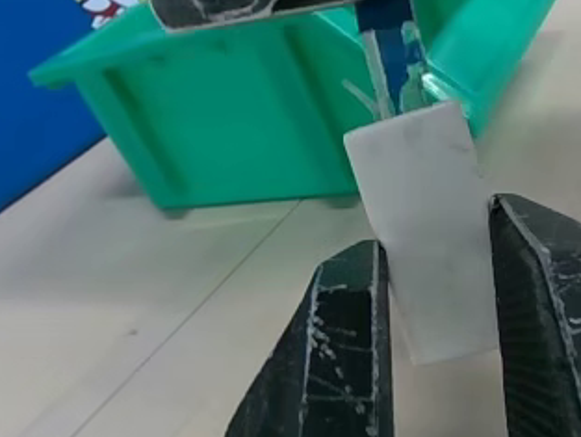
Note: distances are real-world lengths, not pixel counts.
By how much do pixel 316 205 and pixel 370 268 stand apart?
0.181 m

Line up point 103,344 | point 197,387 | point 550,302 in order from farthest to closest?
point 103,344
point 197,387
point 550,302

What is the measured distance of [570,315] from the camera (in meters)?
0.066

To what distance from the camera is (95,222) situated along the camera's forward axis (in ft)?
1.130

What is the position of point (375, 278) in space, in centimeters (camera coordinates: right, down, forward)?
(1.0, 0.7, 8.3)

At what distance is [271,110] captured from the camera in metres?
0.243

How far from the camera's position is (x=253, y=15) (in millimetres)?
87

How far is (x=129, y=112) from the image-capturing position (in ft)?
0.909

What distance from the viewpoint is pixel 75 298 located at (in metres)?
0.286

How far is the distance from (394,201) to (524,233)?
20 millimetres

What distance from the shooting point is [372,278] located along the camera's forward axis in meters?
0.082

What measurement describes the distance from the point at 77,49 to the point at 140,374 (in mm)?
139

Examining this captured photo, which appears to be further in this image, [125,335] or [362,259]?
[125,335]

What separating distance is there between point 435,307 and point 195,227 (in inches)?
7.84

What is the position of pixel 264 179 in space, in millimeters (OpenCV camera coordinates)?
(-9, -14, 273)

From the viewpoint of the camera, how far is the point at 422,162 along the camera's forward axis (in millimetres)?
96

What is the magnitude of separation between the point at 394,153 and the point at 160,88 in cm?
18.1

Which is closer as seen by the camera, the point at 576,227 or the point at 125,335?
the point at 576,227

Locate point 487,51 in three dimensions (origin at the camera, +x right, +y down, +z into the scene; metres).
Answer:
(0.064, -0.054, 0.233)

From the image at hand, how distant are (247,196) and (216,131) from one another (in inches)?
1.25

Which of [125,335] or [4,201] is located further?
[4,201]

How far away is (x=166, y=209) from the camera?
0.321 metres

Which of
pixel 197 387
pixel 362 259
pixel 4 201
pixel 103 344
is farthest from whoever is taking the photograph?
pixel 4 201
